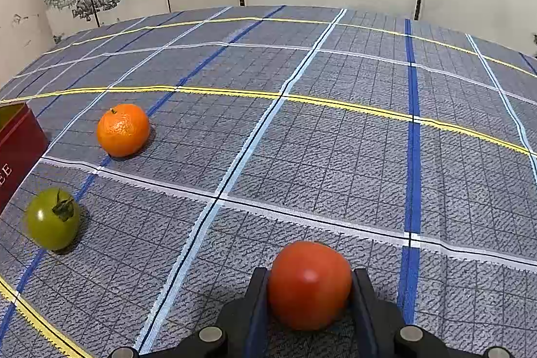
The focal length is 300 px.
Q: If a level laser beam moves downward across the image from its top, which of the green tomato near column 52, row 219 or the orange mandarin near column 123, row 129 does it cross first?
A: the orange mandarin
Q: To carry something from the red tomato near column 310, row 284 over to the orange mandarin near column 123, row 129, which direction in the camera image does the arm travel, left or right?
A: left
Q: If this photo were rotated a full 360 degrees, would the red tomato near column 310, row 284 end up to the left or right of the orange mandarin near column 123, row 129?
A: right
